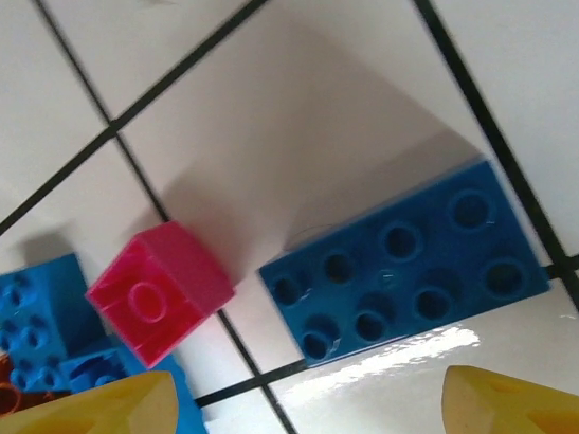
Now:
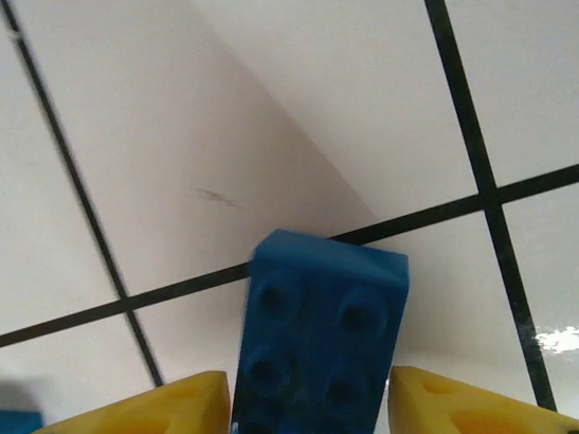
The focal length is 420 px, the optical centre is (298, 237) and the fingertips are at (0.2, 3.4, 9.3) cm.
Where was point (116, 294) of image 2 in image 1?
[105, 122]
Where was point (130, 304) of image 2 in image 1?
[116, 126]
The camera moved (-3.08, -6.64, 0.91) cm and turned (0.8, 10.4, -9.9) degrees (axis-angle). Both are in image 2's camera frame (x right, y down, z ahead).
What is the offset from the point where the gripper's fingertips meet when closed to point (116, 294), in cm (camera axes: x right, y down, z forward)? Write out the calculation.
Match in image 1: (105, 122)
Lens distortion: small
With the camera's turn undone = (105, 122) rotated by (-0.8, -10.4, 9.9) degrees = (30, 75)
Shift in y = 75 - 294 = -219 px
Pixels from centre = 75 - 237 = -162 px
Depth = (focal length * move down - pixels from centre * move ahead) / shift = (420 * (-6.64) - (-162) * 0.91) / (-219) = (-2788.8 - (-147.42)) / (-219) = -2641.38 / (-219) = 12.1 cm
Right of the camera = (x - centre x) * depth / focal length = (116 - 298) * 12.1 / 420 = -5.2 cm
Down from the camera = (y - centre y) * depth / focal length = (294 - 237) * 12.1 / 420 = 1.6 cm
From the fingertips = (right, down, depth) - fingertips = (-5.2, 1.6, 12.1) - (0.2, 3.4, 9.3) = (-5.4, -1.8, 2.8) cm
Between the fingers? no
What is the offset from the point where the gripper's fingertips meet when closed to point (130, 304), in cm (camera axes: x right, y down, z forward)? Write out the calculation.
Match in image 1: (116, 126)
Lens distortion: small
With the camera's turn undone = (116, 126) rotated by (-0.8, -10.4, 9.9) degrees = (43, 82)
Shift in y = 82 - 304 = -222 px
Pixels from centre = 82 - 237 = -155 px
Depth = (focal length * move down - pixels from centre * move ahead) / shift = (420 * (-6.64) - (-155) * 0.91) / (-222) = (-2788.8 - (-141.05)) / (-222) = -2647.75 / (-222) = 11.9 cm
Right of the camera = (x - centre x) * depth / focal length = (130 - 298) * 11.9 / 420 = -4.8 cm
Down from the camera = (y - centre y) * depth / focal length = (304 - 237) * 11.9 / 420 = 1.9 cm
From the fingertips = (right, down, depth) - fingertips = (-4.8, 1.9, 11.9) - (0.2, 3.4, 9.3) = (-5.0, -1.5, 2.6) cm
Between the fingers? no
